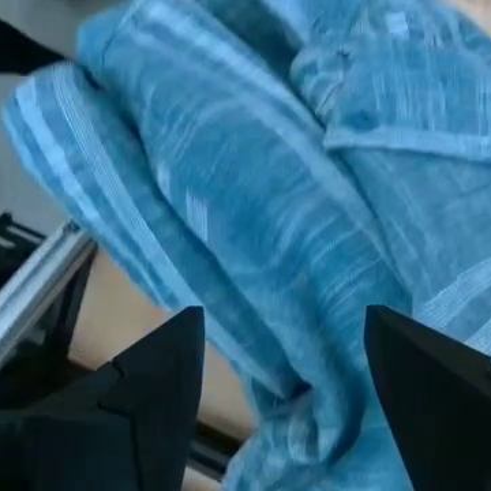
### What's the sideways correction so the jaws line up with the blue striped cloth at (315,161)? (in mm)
16 mm right.

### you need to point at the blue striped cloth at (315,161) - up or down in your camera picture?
Up.

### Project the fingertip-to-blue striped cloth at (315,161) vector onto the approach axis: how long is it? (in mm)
Approximately 66 mm.

